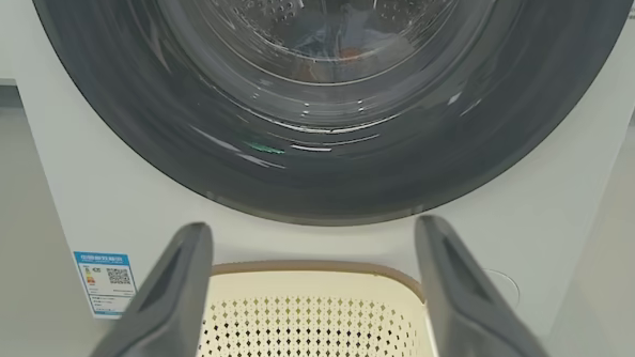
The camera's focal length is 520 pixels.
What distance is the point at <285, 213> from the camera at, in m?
0.507 m.
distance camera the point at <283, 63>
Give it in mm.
502 mm.
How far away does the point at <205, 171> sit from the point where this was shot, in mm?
487 mm.
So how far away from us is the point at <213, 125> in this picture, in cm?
47.4 cm.
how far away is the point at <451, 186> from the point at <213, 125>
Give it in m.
0.223 m.
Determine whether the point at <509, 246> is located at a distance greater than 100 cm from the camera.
No.
